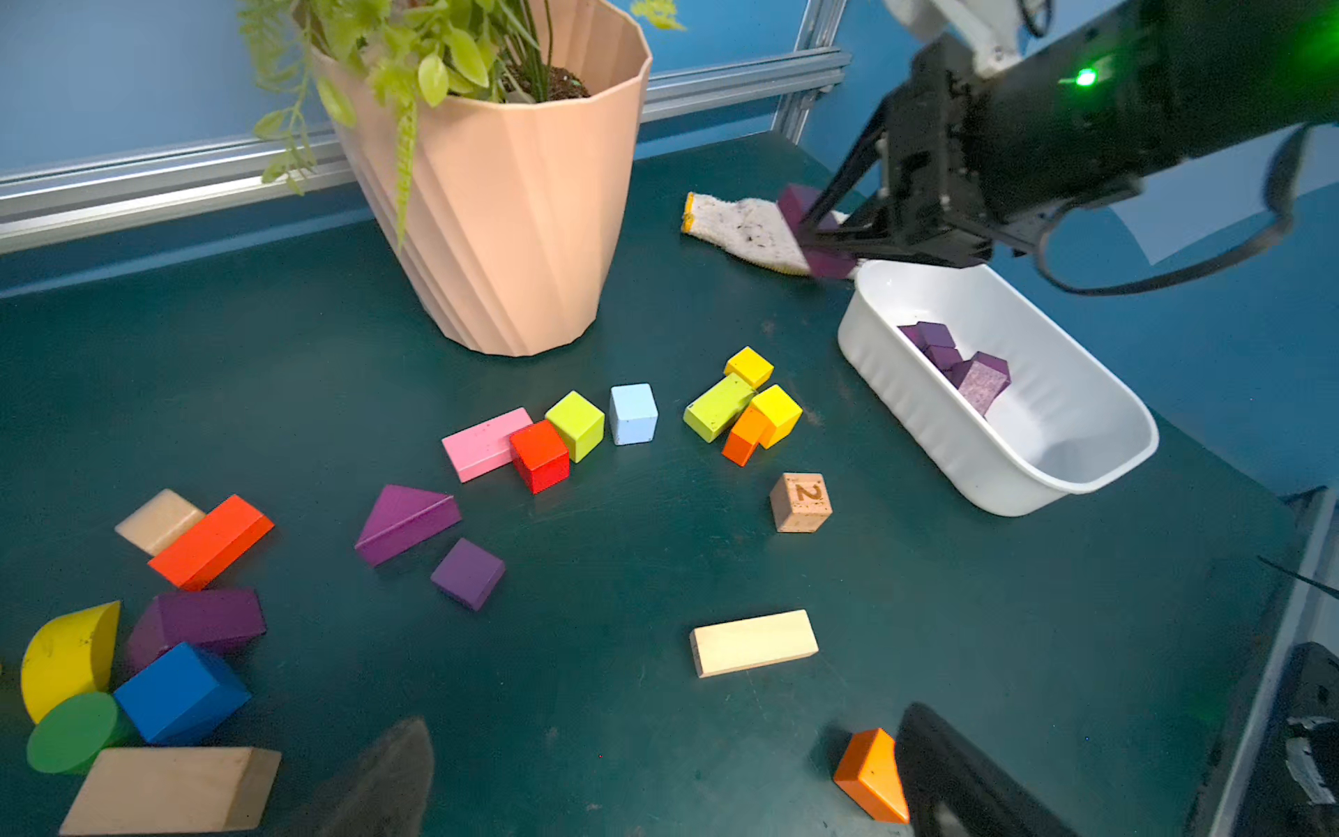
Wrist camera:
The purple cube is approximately 3.4 cm in width.
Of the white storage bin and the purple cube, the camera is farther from the white storage bin.
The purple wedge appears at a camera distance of 27.2 cm.
